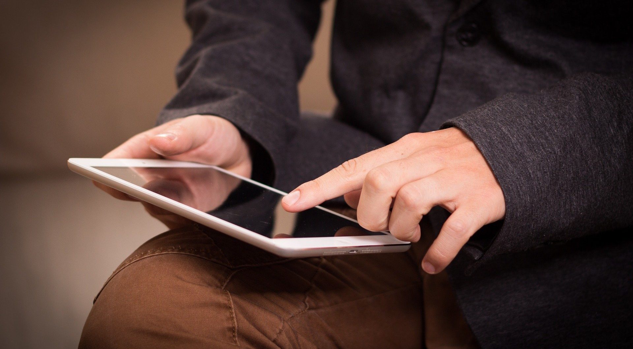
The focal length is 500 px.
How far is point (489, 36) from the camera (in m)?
0.417
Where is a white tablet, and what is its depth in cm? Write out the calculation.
Pixel: (238, 206)
Edge pixels: (68, 160), (405, 249)
Apparent span = √((405 − 68)² + (249 − 160)²) = 349 px
Real span ≈ 22.5 cm
Depth = focal length × real span / apparent span = 500 × 22.5 / 349 = 32.2 cm
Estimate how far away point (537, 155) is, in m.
0.299
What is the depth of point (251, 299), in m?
0.312
